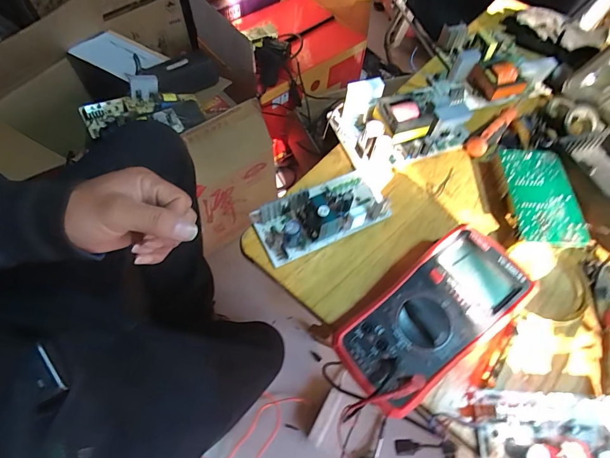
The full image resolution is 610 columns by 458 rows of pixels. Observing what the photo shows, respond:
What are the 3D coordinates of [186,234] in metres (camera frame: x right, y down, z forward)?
(-0.103, 0.005, 0.318)

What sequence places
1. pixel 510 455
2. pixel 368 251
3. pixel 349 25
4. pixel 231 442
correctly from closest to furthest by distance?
pixel 510 455 < pixel 368 251 < pixel 231 442 < pixel 349 25

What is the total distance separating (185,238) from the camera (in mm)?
318

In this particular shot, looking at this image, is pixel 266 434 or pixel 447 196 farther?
pixel 266 434

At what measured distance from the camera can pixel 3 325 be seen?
0.327 m

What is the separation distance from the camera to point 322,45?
1.025 meters

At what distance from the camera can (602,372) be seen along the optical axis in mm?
352

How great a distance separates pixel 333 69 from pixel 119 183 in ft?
2.705

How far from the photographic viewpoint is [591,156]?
45.5 centimetres

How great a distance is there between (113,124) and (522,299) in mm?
688

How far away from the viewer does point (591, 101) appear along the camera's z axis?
48.9 centimetres

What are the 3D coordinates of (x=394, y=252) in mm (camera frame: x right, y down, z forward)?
(99, 26, 401)

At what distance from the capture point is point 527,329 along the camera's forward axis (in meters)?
0.354

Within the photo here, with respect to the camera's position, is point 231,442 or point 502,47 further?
point 231,442

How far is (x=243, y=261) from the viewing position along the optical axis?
3.161 ft

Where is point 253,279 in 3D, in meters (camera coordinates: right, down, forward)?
(-0.134, 0.132, 0.953)

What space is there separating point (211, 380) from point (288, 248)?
27.2 centimetres

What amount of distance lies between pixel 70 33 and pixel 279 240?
0.864m

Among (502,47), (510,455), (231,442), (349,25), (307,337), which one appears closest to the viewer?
(510,455)

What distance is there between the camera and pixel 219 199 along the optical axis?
2.630 ft

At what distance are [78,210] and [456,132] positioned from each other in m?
0.432

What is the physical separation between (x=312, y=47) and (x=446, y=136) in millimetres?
712

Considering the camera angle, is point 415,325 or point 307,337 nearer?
point 415,325
